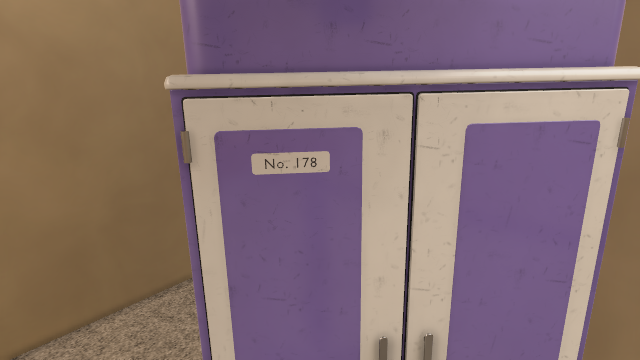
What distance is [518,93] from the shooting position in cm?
38.3

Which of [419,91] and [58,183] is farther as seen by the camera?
[58,183]

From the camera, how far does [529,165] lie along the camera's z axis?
0.404 metres

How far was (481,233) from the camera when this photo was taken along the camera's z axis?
0.421 metres

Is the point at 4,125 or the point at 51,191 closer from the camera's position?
the point at 4,125

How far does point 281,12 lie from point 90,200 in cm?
141.3

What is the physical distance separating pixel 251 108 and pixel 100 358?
1.396 m

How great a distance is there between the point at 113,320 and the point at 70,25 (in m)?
1.158

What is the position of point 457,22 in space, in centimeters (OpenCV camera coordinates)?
(13.8, -15.8, 37.0)

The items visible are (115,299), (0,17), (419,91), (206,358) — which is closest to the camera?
(419,91)

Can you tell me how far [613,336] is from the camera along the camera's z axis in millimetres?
877

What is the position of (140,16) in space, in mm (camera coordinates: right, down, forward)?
(-722, -657, 1481)

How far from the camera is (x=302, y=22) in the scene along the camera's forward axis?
359 mm

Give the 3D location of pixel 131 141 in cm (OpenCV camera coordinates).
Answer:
(-78.3, -16.0, 153.0)

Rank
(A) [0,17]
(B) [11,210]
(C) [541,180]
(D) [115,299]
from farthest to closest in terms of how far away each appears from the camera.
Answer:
(D) [115,299], (B) [11,210], (A) [0,17], (C) [541,180]

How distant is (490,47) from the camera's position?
1.245ft

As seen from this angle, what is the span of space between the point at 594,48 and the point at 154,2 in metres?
1.599

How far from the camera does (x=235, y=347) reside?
43.4 centimetres

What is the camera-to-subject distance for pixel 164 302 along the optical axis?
65.17 inches

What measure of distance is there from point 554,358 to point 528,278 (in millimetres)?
130

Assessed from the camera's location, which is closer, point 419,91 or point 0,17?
point 419,91

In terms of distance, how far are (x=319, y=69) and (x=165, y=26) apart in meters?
1.463

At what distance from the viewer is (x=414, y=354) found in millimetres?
459
